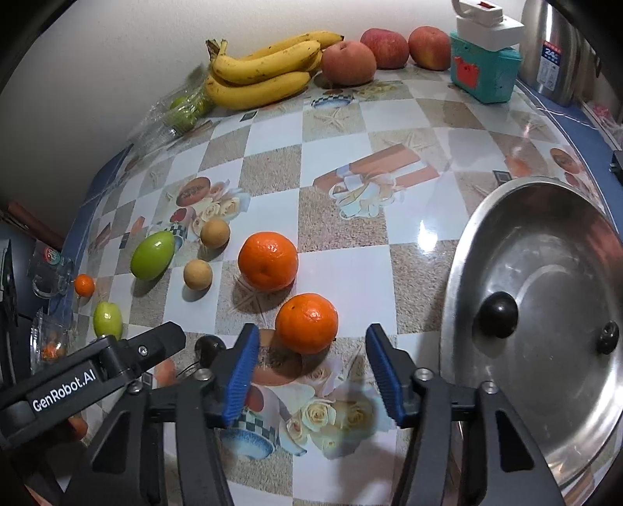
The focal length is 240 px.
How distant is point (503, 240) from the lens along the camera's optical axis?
0.128 m

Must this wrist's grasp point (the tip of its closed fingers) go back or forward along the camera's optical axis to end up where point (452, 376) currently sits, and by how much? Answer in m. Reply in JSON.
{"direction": "back", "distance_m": 0.038}

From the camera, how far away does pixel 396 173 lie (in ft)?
0.580

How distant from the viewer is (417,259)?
0.150 meters

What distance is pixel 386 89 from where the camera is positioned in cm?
22.4

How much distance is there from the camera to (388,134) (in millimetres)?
194

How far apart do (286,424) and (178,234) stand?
20.7 cm

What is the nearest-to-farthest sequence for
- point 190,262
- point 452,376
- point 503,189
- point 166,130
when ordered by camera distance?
point 452,376
point 503,189
point 190,262
point 166,130

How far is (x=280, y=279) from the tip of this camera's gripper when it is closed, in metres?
0.040

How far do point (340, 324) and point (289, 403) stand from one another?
6.3 centimetres

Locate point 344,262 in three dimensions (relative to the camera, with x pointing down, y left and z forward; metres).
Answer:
(-0.004, -0.024, 0.163)

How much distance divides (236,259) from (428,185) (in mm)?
167

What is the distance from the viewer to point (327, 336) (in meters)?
0.126

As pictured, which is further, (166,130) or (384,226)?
(166,130)

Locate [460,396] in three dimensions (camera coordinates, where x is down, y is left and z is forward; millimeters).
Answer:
(47, -55, 65)

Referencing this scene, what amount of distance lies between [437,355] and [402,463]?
7.5 centimetres

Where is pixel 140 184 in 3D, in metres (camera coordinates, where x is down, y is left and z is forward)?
(-0.135, 0.274, 0.298)

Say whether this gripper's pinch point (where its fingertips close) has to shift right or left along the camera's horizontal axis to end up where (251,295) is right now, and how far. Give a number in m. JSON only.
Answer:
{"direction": "left", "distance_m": 0.045}

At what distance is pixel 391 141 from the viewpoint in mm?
190

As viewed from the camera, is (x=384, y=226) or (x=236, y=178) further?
(x=236, y=178)

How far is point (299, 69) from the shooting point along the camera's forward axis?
0.243m

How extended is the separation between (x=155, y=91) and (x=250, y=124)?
33.8 centimetres

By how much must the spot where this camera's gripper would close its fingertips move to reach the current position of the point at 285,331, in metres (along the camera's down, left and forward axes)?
(-0.001, 0.015, 0.000)

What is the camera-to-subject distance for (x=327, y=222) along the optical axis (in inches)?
7.02

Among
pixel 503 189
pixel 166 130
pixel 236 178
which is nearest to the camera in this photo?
pixel 503 189

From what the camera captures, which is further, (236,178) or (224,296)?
(236,178)

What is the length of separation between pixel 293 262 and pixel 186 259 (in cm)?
12.4
